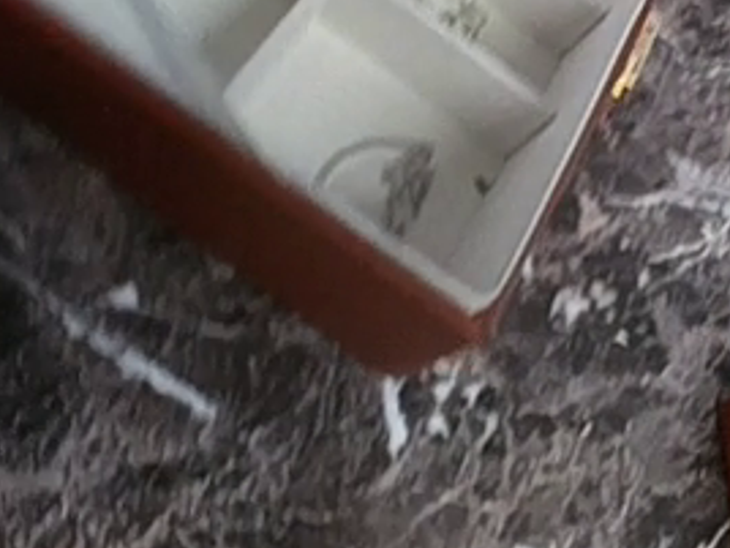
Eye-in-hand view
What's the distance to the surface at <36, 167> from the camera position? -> ~10.1 inches
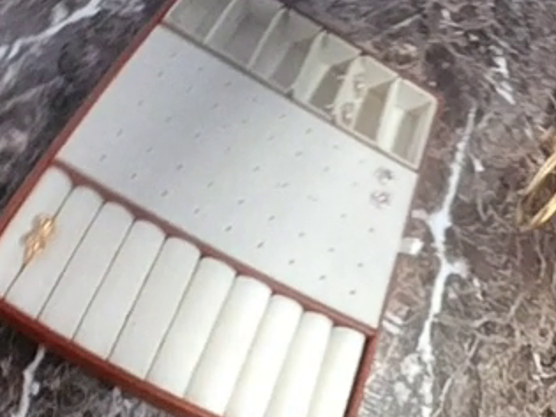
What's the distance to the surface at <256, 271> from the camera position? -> ~9.5 inches
